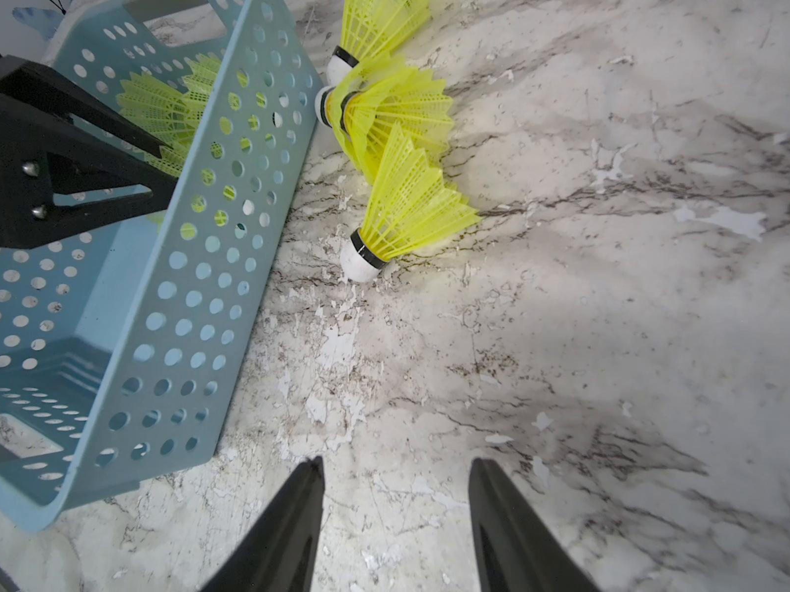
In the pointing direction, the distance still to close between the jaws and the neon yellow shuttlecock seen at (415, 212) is 9.8 cm.
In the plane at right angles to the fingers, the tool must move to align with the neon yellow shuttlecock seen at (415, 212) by 1.3 cm right and 4.9 cm up.
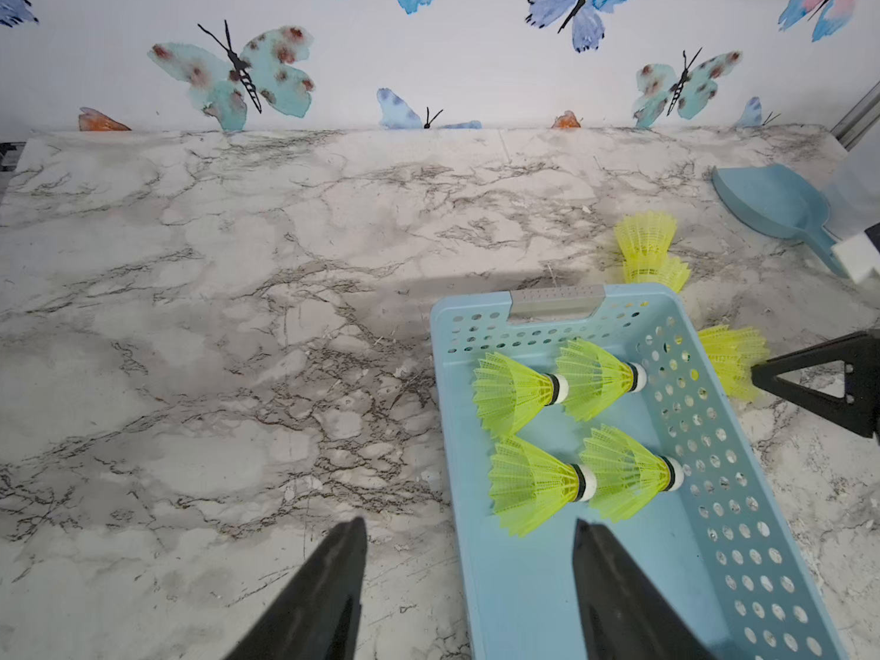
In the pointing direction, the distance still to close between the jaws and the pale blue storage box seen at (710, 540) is 13.8 cm.
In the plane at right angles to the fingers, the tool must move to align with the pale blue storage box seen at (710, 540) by 18.9 cm right and 19.9 cm down.
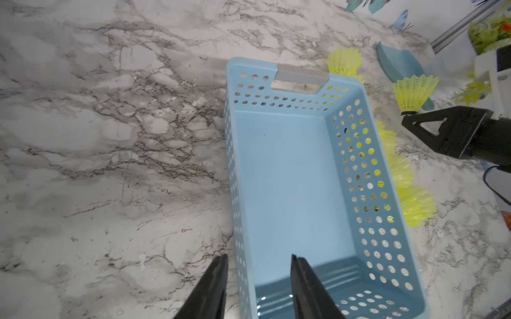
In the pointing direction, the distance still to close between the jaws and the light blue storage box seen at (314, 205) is 15.7 cm.
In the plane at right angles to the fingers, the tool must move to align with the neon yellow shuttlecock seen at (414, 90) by 26.8 cm right and 5.3 cm up.
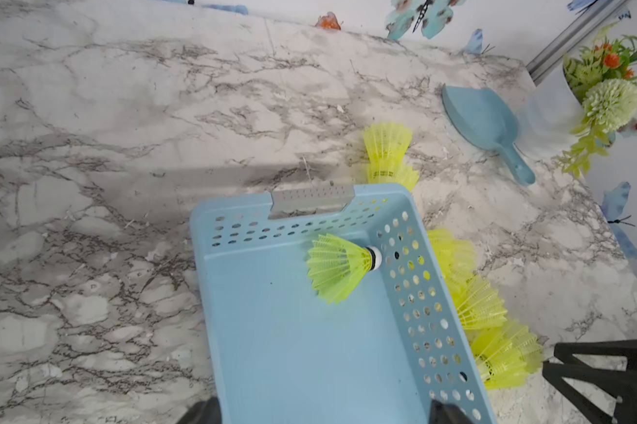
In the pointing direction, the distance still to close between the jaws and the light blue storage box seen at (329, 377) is 15.7 cm.
